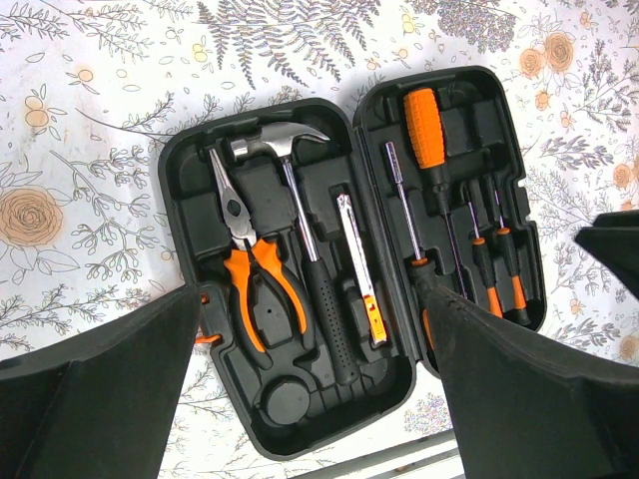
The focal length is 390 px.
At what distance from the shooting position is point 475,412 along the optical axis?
105 millimetres

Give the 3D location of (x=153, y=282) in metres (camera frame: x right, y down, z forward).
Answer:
(-0.123, 0.028, 0.281)

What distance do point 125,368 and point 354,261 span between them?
0.22m

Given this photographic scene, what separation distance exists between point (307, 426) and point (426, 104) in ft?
0.90

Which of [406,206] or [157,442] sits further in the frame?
[406,206]

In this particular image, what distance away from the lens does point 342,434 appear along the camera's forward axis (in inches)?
12.02

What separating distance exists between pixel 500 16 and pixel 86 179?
391 mm

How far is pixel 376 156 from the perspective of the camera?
30.9 centimetres

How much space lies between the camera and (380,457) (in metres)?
0.35

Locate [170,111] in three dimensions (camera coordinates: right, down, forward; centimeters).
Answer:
(-10.9, -9.6, 27.8)

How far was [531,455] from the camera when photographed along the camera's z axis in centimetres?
7.8

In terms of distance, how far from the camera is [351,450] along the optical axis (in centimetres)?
34.2

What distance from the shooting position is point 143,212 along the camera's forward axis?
0.906ft

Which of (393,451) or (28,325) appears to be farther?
(393,451)

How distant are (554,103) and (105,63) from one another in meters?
0.41

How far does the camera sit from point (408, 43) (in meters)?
0.34

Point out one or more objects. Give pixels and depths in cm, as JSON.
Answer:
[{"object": "case", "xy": [291, 404], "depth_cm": 29.8}]

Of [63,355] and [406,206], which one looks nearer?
[63,355]
